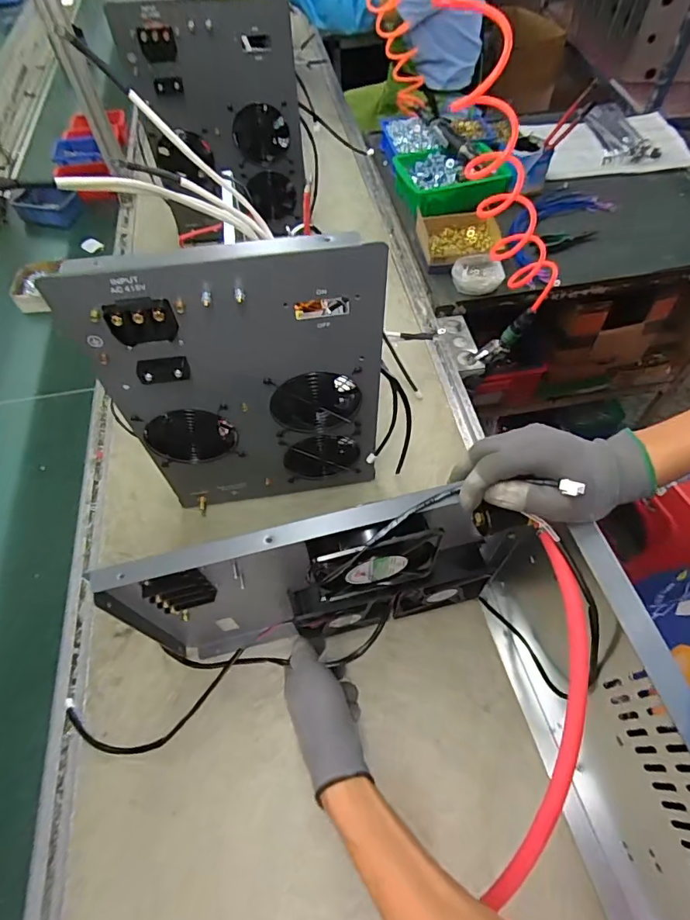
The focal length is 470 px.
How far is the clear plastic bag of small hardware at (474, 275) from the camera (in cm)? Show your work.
Edges: (451, 275), (505, 275)
True size ≈ 11.6 cm
Size in the image = 505 - 451 = 54 px
Distance = focal length · true size / size in the image = 470 · 11.6 / 54 = 101.0 cm
